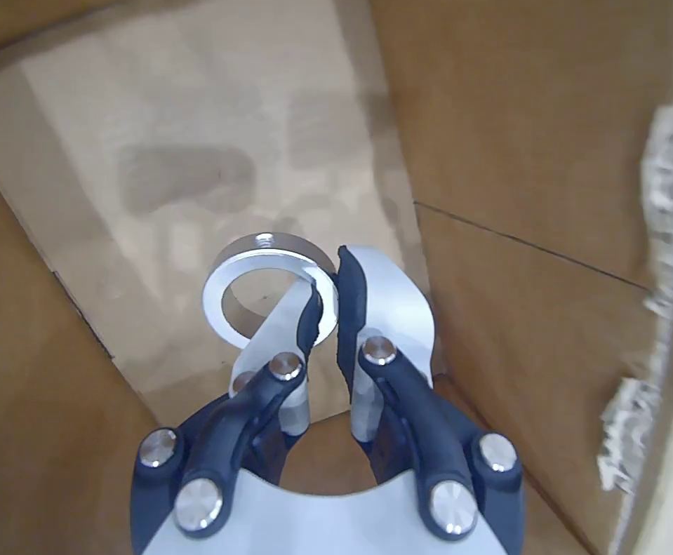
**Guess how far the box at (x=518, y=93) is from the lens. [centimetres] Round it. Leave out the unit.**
10

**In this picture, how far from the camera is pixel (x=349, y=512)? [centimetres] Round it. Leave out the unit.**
6

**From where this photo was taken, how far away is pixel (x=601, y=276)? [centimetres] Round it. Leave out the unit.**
9

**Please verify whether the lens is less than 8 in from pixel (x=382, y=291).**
yes

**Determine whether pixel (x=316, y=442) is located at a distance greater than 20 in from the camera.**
no

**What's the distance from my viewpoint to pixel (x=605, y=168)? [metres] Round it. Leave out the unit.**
0.08

